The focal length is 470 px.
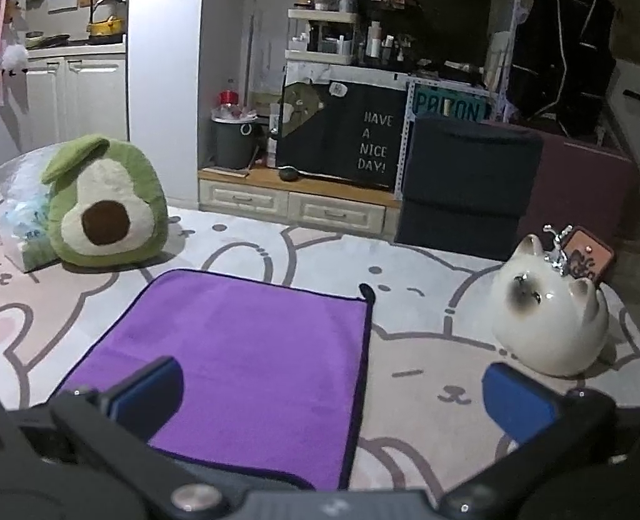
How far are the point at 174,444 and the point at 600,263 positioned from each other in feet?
1.62

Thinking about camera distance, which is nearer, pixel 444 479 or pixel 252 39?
pixel 444 479

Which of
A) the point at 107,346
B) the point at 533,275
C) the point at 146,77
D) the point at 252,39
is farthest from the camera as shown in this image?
the point at 252,39

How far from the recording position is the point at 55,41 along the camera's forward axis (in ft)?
7.72

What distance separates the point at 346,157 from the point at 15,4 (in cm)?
164.9

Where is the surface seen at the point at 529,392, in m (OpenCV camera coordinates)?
(0.051, 0.032, 0.102)

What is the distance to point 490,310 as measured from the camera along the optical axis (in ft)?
1.82

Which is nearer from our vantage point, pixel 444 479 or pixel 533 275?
pixel 444 479

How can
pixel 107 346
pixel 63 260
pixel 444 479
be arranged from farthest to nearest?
pixel 63 260, pixel 107 346, pixel 444 479

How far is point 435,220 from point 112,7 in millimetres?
2255

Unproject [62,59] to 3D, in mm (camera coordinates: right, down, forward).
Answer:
(-1485, -1142, 2196)

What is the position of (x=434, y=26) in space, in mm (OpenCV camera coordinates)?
(587, -1209, 2142)

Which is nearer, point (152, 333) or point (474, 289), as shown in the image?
point (152, 333)

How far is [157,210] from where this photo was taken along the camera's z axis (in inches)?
24.19

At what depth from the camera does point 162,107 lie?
221.3cm

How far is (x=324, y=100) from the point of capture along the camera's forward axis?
7.034 ft

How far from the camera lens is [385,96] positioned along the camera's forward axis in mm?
2062

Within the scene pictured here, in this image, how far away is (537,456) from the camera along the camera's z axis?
0.06 metres

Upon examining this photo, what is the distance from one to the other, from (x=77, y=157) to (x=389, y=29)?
72.68 inches

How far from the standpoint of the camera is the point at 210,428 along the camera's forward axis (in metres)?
0.39

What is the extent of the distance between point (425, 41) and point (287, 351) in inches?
84.79

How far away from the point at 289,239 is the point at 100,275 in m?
0.29

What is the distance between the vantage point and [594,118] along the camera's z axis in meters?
1.76
